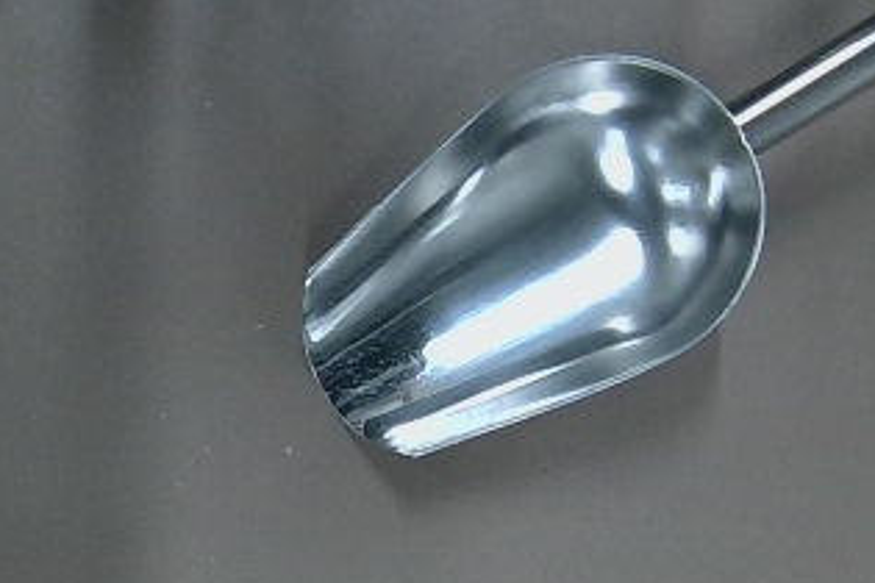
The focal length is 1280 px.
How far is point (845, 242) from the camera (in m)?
0.430
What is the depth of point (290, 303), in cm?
43.2
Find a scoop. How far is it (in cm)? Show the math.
Position in the image: (573, 237)
Opposite edges: (584, 58), (749, 278)
Size in the image = sqrt((749 - 584)^2 + (278 - 58)^2) = 275 px
Physical size ≈ 8.7 cm
Distance = focal length * physical size / size in the image = 1280 * 8.7 / 275 = 40.5 cm
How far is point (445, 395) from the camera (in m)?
0.416
